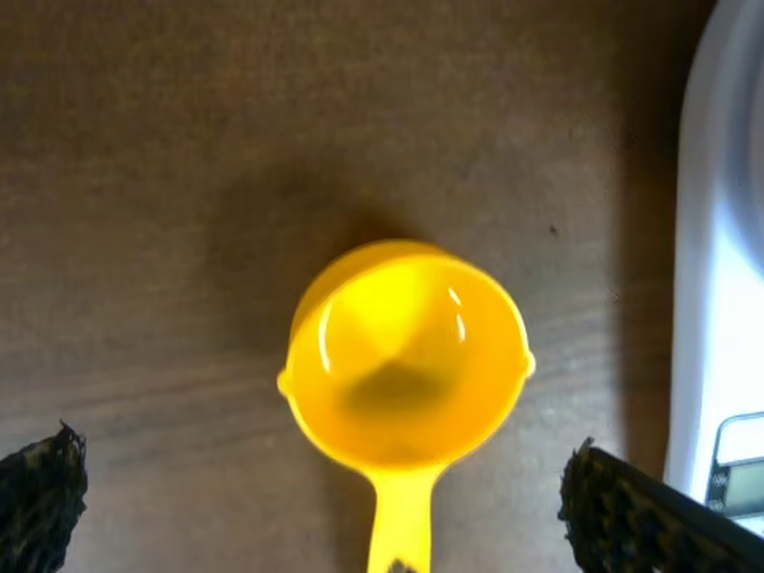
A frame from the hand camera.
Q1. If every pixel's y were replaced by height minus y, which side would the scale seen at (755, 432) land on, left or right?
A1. right

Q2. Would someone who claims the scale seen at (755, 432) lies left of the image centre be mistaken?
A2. yes

